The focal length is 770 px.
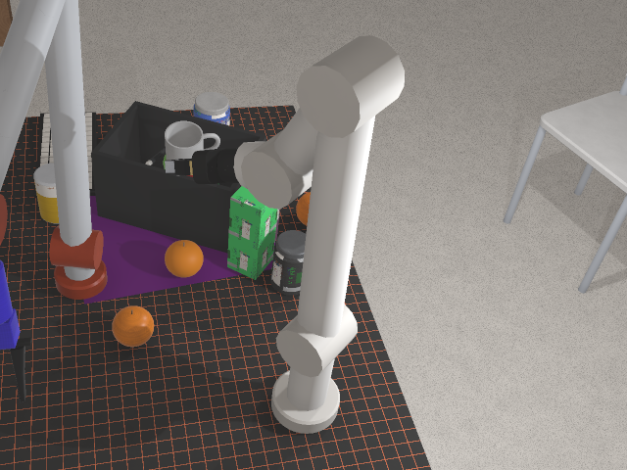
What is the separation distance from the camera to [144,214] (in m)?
1.596

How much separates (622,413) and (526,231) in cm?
77.6

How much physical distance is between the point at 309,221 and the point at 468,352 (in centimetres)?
144.9

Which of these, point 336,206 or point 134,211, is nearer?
point 336,206

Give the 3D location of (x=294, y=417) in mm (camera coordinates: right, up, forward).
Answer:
(-32, -307, 1291)

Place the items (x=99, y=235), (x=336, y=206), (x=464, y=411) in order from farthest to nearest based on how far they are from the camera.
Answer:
1. (x=464, y=411)
2. (x=99, y=235)
3. (x=336, y=206)

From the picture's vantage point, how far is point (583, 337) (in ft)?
8.055

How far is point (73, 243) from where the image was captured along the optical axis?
1395mm

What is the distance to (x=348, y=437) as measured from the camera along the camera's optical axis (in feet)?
4.318

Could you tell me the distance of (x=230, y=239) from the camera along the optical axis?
1514 mm

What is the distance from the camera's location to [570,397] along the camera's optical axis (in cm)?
227.7

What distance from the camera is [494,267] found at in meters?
2.642

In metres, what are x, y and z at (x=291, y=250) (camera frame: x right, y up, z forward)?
(-0.042, -0.029, 1.460)

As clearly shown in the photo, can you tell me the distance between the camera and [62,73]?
3.969 ft

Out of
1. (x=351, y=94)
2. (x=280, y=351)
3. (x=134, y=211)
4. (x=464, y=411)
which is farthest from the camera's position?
(x=464, y=411)

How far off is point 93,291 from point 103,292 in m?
0.027

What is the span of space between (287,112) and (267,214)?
0.601 metres

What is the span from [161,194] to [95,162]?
0.475 ft

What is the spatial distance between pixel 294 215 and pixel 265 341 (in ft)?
1.185

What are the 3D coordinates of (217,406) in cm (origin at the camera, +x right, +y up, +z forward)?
(-16.7, -29.8, 133.1)

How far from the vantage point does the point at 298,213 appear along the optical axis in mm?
1659

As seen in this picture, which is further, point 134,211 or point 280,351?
point 134,211
